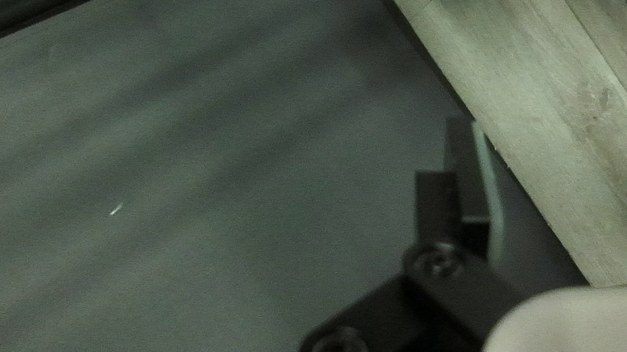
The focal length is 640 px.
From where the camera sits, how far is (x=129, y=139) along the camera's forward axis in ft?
1.71

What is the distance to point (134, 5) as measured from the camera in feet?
1.84

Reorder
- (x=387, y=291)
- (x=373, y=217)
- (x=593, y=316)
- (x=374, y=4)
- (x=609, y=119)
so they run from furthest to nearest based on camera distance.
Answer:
(x=374, y=4)
(x=373, y=217)
(x=609, y=119)
(x=387, y=291)
(x=593, y=316)

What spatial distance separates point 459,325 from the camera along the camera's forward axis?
3.67 inches

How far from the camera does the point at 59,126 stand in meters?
0.51

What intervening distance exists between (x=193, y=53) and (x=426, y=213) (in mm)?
468

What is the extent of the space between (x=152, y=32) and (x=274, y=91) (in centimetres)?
11.2

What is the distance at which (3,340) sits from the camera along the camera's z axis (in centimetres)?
45.0

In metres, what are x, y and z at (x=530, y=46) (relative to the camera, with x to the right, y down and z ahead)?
(0.164, -0.099, 0.463)

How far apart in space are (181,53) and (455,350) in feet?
1.62

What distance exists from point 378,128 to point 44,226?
10.95 inches

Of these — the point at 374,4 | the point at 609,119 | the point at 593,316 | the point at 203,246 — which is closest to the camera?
the point at 593,316

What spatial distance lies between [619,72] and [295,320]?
30.4 centimetres

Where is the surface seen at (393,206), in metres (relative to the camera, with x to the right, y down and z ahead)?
(0.072, 0.027, 0.562)

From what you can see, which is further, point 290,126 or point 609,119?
point 290,126

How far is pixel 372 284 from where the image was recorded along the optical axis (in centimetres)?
53.6

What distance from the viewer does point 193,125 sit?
53.7 centimetres

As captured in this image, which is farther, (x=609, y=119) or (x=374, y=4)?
(x=374, y=4)

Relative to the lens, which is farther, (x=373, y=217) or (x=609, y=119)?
(x=373, y=217)

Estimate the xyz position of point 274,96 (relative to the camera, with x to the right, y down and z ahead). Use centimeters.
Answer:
(-3.3, -7.0, 56.6)

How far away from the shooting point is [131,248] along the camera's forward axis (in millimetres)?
492

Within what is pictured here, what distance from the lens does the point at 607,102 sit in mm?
435

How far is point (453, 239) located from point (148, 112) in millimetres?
455
